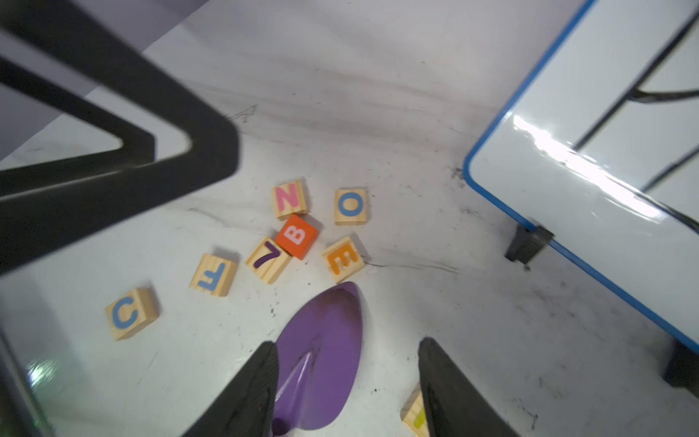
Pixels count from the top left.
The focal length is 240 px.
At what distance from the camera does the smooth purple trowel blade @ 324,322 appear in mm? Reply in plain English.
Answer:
The smooth purple trowel blade @ 324,322 sits about 198 mm away.
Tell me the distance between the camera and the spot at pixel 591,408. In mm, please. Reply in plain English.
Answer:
That's 191 mm.
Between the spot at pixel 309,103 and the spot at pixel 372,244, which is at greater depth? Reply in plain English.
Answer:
Probably the spot at pixel 309,103.
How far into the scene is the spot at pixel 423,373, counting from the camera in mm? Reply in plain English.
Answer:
92 mm.
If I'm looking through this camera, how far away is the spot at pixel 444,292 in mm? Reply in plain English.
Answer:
Its depth is about 220 mm.
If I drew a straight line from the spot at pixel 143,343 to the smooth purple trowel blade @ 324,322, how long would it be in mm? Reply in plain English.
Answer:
Somewhere around 166 mm.
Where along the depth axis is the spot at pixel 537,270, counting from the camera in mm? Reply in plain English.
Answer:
The spot at pixel 537,270 sits about 222 mm away.
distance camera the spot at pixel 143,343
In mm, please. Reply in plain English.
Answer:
Maybe 217 mm.
